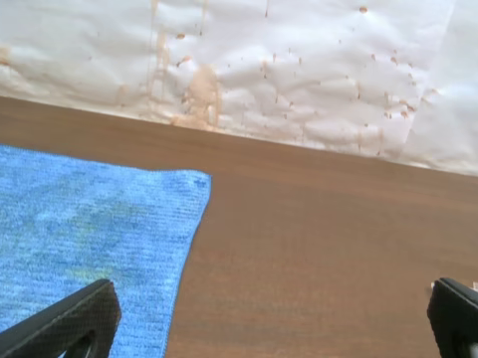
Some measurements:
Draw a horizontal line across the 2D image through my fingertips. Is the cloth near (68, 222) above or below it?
above
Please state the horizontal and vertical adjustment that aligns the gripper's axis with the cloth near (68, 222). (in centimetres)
left 22.1 centimeters; down 11.6 centimeters
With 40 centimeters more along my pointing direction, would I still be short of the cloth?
no
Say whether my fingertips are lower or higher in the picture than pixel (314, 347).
higher
